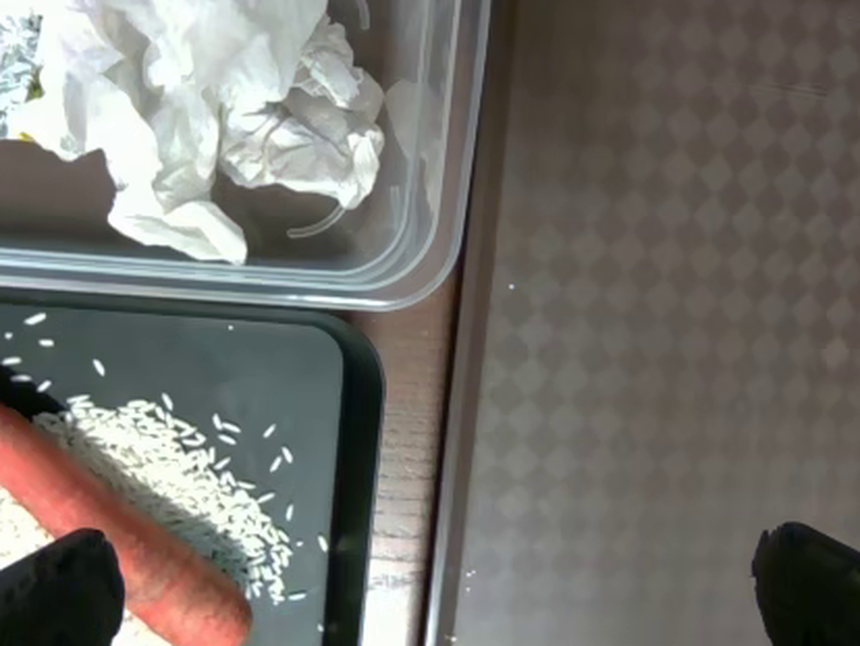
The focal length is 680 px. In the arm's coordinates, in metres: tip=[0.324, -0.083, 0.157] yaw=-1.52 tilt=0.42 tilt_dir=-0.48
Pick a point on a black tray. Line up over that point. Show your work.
Black tray: pixel (269, 366)
Going straight down, the gripper lands at: (333, 372)
Offset right in the picture ~ -0.024 m
Offset up in the picture ~ 0.002 m
Picture right, in the arm's axes = (cos(yaw), sin(yaw)) = (cos(-1.52), sin(-1.52)) = (0.051, -0.999)
Picture up, in the arm's axes = (-sin(yaw), cos(yaw)) = (0.999, 0.051)
Move = offset right * picture right + offset up * picture up = -0.024 * (0.051, -0.999) + 0.002 * (0.999, 0.051) = (0.001, 0.024) m
Goal = tip + move = (0.324, -0.083) + (0.001, 0.024) = (0.325, -0.059) m
Distance to move = sqrt(0.001**2 + 0.024**2) = 0.024 m
Already lined up (within 0.02 m)? 0.024 >= 0.02, so no
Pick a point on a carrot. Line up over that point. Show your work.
Carrot: pixel (185, 597)
Going straight down, the gripper lands at: (333, 372)
Offset right in the picture ~ -0.051 m
Offset up in the picture ~ -0.072 m
Picture right, in the arm's axes = (cos(yaw), sin(yaw)) = (cos(-1.52), sin(-1.52)) = (0.051, -0.999)
Picture up, in the arm's axes = (-sin(yaw), cos(yaw)) = (0.999, 0.051)
Move = offset right * picture right + offset up * picture up = -0.051 * (0.051, -0.999) + (-0.072) * (0.999, 0.051) = (-0.075, 0.047) m
Goal = tip + move = (0.324, -0.083) + (-0.075, 0.047) = (0.249, -0.036) m
Distance to move = sqrt((-0.075)**2 + 0.047**2) = 0.089 m
Already lined up (within 0.02 m)? 0.089 >= 0.02, so no
